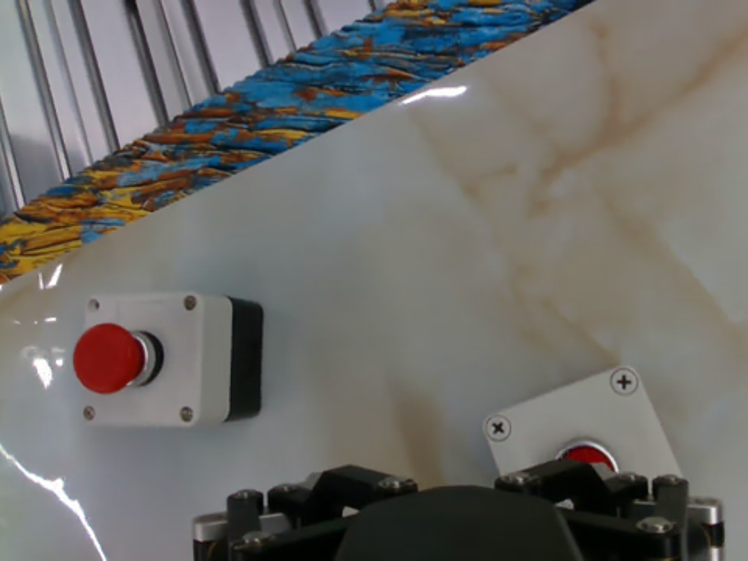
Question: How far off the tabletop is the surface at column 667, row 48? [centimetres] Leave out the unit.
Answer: 0.0

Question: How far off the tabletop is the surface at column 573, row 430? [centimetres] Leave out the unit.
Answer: 8.4

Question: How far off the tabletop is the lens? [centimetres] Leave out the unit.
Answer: 40.4

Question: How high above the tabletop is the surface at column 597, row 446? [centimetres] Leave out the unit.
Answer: 9.4

